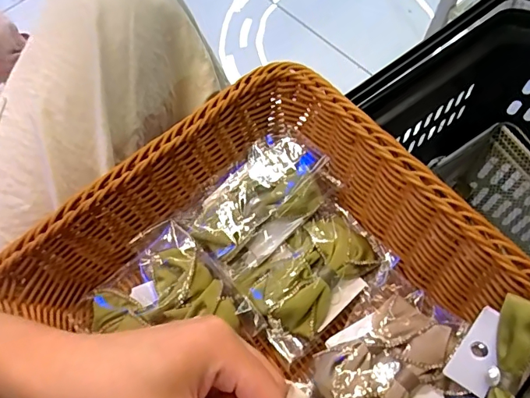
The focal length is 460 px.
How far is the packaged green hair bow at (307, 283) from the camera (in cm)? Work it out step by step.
Endpoints: (265, 337), (375, 238)
True span ≈ 10.8 cm
Apparent span = √((375 − 265)² + (337 − 238)²) = 148 px
Depth = focal length × true span / apparent span = 460 × 10.8 / 148 = 33.6 cm
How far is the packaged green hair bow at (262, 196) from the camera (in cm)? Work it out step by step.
Endpoints: (211, 253), (315, 149)
True span ≈ 11.3 cm
Apparent span = √((315 − 211)² + (253 − 149)²) = 147 px
Depth = focal length × true span / apparent span = 460 × 11.3 / 147 = 35.4 cm
